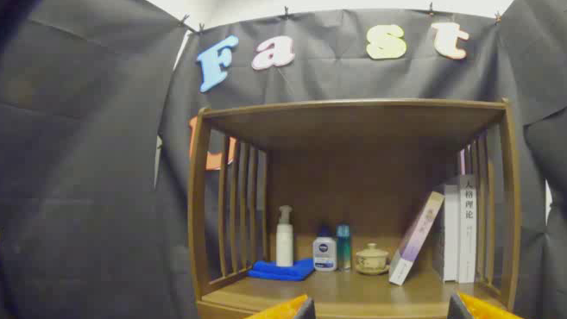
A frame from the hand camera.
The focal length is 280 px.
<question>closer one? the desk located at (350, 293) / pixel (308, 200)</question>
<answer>The desk located at (350, 293).</answer>
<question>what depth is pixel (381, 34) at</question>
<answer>122.1 cm.</answer>
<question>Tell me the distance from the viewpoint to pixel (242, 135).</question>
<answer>63.6 cm.</answer>
